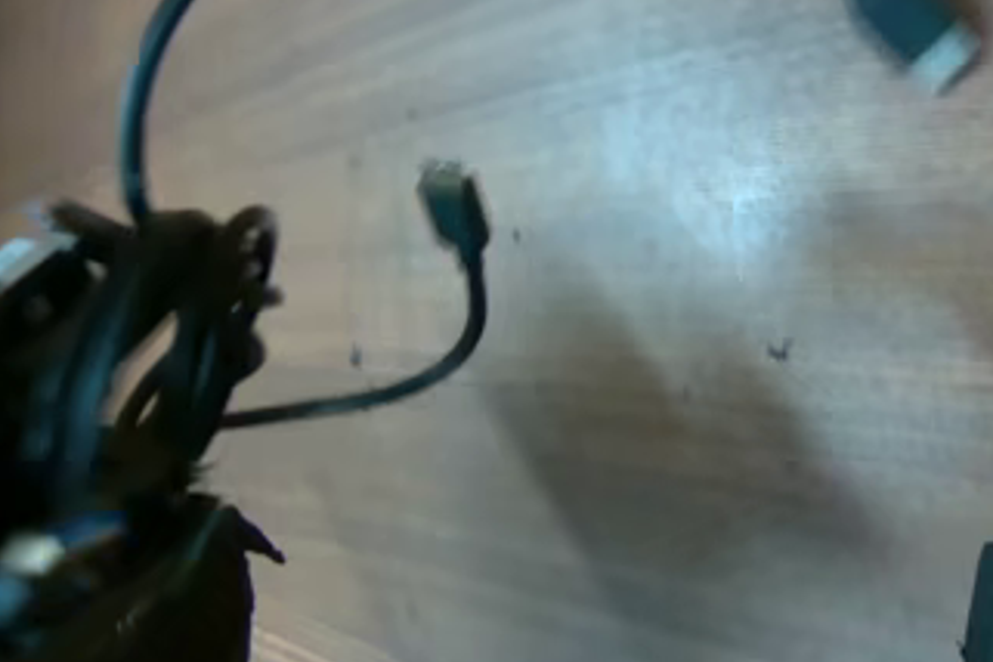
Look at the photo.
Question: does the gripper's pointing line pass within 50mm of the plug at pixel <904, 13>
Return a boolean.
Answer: false

